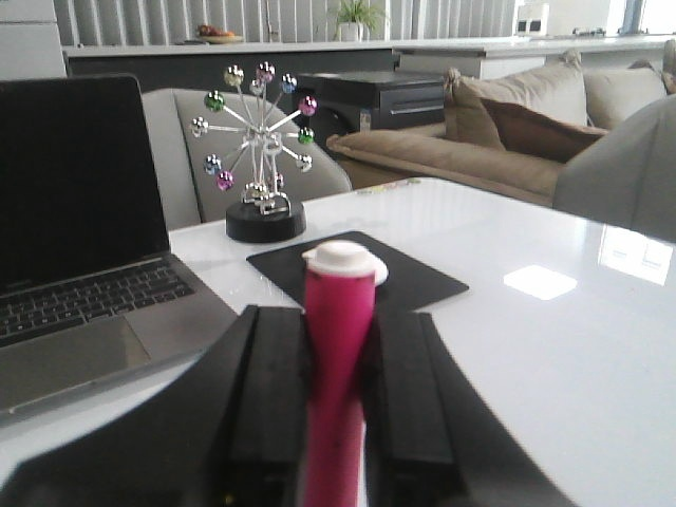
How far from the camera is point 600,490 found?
300 millimetres

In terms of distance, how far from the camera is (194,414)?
0.074 metres

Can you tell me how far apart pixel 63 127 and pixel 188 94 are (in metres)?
0.412

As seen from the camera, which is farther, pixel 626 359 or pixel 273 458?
pixel 626 359

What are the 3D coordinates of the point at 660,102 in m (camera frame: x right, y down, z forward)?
(0.557, -0.220, 0.904)

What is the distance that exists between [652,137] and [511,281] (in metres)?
0.507

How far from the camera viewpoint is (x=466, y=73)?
89.83 inches

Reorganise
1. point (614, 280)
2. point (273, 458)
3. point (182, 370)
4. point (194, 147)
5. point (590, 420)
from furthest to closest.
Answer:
point (194, 147), point (614, 280), point (182, 370), point (590, 420), point (273, 458)

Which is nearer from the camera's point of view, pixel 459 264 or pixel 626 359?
pixel 626 359

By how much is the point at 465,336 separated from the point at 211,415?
404 millimetres

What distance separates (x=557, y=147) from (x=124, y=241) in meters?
1.088

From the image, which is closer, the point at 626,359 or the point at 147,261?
the point at 626,359

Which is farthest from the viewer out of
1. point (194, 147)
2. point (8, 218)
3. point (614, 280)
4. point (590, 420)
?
point (194, 147)

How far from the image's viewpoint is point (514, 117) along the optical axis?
142.0cm

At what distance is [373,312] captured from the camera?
11.2 centimetres

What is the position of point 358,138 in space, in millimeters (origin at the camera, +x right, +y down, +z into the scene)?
(64, -294, 1667)

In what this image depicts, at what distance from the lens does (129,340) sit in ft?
1.415

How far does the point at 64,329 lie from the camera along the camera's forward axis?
449mm

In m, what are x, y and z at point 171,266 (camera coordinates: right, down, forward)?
(-0.182, 0.040, 0.565)

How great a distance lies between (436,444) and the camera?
0.074 metres

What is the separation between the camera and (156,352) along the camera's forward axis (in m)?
0.415

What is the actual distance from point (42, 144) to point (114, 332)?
21.2 centimetres

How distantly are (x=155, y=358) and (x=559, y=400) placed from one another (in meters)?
0.303
